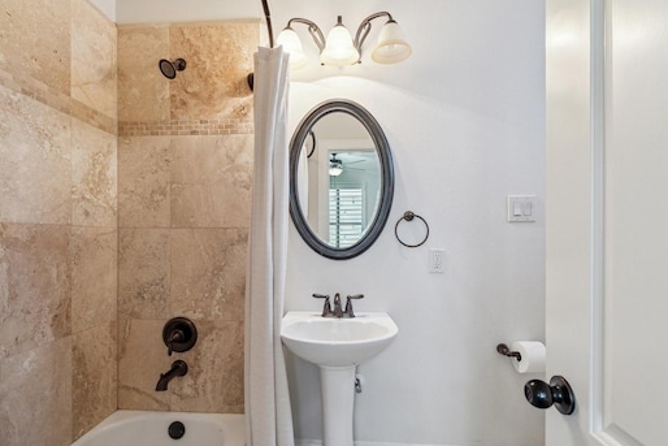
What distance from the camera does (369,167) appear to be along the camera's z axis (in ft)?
5.05

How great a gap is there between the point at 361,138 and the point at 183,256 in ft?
3.44

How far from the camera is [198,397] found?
144 cm

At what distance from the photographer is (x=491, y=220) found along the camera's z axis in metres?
1.49

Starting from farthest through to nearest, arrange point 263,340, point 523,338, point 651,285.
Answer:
point 523,338, point 263,340, point 651,285

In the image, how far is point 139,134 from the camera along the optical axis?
152 cm

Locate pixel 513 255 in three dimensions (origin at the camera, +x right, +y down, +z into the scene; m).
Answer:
(0.86, 0.16, 1.47)

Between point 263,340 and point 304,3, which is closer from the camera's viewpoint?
point 263,340

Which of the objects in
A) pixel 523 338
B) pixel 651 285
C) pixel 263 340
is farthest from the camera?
pixel 523 338

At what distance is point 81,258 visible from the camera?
1293 mm

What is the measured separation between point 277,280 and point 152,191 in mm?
822

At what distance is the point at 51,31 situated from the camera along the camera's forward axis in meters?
1.22

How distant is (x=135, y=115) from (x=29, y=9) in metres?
0.47

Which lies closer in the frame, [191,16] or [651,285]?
[651,285]

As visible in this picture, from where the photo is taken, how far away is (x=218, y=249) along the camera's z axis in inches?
58.3

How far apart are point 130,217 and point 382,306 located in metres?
1.31

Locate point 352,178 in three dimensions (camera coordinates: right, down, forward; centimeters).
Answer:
(9, -21, 155)

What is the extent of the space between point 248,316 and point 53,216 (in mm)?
854

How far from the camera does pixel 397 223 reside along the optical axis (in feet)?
4.95

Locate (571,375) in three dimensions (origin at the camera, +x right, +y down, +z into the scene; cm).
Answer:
(42, 27, 53)

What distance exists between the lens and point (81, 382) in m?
1.26

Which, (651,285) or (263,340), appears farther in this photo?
(263,340)

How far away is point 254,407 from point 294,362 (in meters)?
0.38
